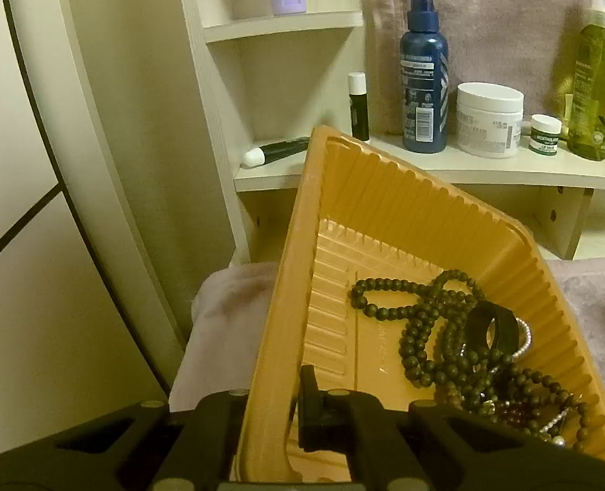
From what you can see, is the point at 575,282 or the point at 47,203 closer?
the point at 575,282

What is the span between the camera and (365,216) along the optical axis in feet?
0.97

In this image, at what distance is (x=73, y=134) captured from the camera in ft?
1.16

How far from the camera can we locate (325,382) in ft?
0.59

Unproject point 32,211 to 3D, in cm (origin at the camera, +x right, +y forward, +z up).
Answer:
(-26.9, 33.2, 4.0)

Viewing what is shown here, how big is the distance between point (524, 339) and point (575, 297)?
106mm

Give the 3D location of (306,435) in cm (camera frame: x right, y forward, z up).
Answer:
(0.1, 8.9, -4.6)

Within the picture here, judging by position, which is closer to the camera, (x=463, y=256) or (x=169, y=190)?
(x=463, y=256)

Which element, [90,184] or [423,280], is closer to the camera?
[423,280]

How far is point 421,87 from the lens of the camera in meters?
0.29

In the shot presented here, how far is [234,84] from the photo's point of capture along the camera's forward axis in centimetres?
32.3

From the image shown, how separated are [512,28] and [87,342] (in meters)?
0.55

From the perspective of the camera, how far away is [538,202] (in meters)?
0.39

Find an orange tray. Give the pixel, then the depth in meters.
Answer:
(296,280), 0.140 meters

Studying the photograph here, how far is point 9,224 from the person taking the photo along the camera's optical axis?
0.982 feet

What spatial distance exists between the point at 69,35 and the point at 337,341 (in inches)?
14.36

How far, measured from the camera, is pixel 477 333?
0.23 meters

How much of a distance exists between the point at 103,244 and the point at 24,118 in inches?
7.04

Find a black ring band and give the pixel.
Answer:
(492,329)
